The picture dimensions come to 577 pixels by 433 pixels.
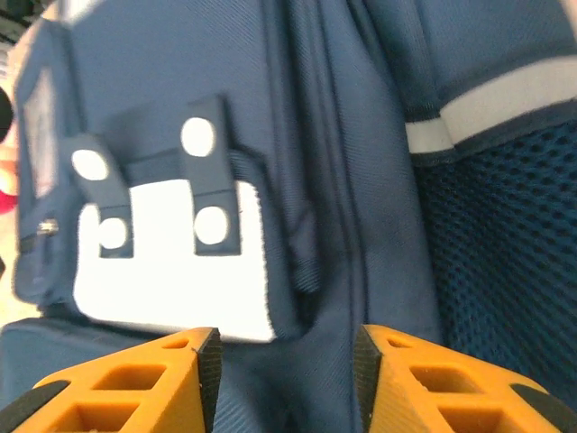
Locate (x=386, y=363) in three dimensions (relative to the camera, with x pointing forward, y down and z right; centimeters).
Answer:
(7.1, 3.0, 2.0)

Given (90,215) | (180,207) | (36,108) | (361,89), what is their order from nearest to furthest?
(361,89)
(180,207)
(90,215)
(36,108)

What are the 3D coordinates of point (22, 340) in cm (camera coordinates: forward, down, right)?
(19.5, 7.0, -14.7)

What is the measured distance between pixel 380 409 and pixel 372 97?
0.292 feet

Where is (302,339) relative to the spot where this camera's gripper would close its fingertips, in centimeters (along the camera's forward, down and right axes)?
(3.3, 1.1, 0.5)

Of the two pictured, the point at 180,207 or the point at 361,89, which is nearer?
the point at 361,89

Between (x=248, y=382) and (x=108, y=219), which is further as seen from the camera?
(x=108, y=219)

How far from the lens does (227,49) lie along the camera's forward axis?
0.133 m

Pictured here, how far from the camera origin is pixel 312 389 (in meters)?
0.125

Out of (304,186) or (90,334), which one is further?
(90,334)

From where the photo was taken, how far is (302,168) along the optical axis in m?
0.122

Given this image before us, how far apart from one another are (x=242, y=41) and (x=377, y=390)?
4.71 inches

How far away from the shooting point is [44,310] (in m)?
0.212

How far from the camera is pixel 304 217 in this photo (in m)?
0.122

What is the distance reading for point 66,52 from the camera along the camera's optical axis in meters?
0.191

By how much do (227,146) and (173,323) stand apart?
0.075 m

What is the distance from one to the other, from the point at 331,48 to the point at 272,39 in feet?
0.068

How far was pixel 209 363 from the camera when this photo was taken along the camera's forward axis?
0.281ft

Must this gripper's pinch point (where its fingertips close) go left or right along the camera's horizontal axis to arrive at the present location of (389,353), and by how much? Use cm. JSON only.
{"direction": "right", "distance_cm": 2.1}

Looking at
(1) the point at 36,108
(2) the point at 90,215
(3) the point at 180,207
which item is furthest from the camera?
(1) the point at 36,108

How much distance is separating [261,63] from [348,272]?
79 millimetres

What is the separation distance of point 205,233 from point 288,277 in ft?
0.127

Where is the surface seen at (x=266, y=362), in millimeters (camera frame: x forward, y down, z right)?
(128, 53, -7)

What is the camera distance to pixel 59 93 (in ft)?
0.635

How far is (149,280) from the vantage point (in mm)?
153

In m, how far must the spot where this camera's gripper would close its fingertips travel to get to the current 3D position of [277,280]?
0.031

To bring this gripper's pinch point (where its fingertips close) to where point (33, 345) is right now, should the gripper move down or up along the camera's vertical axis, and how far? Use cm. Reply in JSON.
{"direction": "down", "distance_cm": 3.6}
